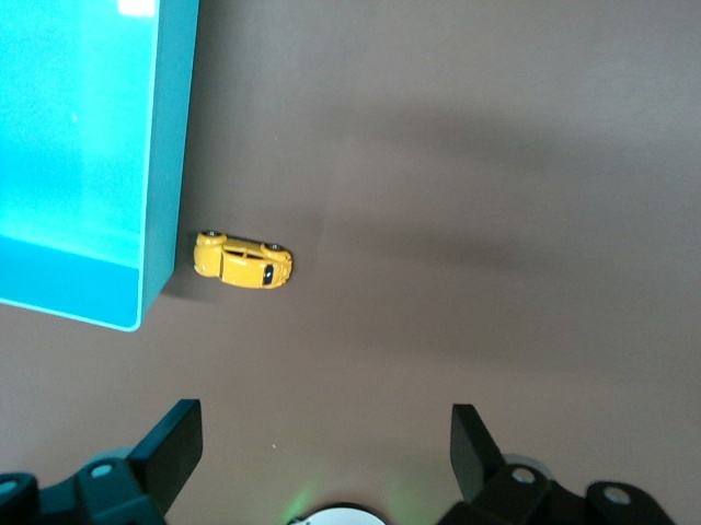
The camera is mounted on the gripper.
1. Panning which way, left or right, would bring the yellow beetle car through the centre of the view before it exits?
left
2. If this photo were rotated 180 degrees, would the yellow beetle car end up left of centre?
no
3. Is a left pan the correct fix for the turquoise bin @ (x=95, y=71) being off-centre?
yes
